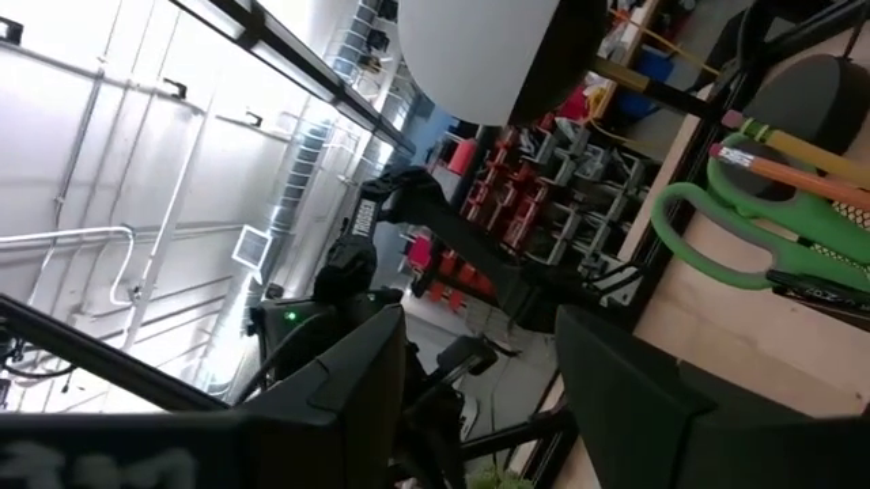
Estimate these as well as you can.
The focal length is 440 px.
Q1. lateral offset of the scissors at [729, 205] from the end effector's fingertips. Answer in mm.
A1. The lateral offset of the scissors at [729, 205] from the gripper fingertips is 139 mm to the right.

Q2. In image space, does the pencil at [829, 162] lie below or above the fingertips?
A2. In the photo, the pencil at [829, 162] is above the fingertips.

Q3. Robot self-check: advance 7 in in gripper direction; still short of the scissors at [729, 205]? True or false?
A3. false

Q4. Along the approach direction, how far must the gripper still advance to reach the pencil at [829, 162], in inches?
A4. Along the gripper's pointing direction, the pencil at [829, 162] lies ahead of the fingertips by 3.2 in.

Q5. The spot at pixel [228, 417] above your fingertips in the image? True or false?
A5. False.

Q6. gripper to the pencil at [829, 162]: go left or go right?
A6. To grasp the pencil at [829, 162], the jaws have to slide right.

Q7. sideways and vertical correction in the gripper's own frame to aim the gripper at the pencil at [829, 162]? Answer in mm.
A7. To center the pencil at [829, 162] on the tool axis, the gripper moves 147 mm to the right and 26 mm up.

